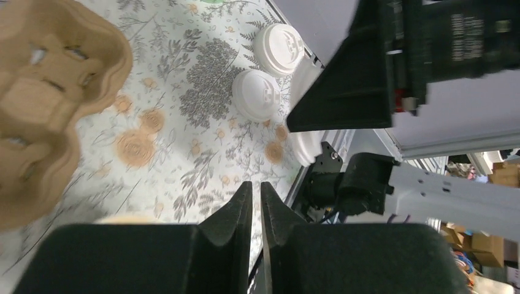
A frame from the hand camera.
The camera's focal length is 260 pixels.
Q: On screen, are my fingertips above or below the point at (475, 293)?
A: above
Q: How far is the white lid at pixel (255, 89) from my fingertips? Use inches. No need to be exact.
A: about 12 inches
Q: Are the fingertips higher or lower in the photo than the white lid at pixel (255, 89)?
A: lower
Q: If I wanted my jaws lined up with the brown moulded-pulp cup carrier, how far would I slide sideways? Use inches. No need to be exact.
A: left 8 inches
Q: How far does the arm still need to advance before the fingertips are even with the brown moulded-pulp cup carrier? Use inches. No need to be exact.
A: about 7 inches
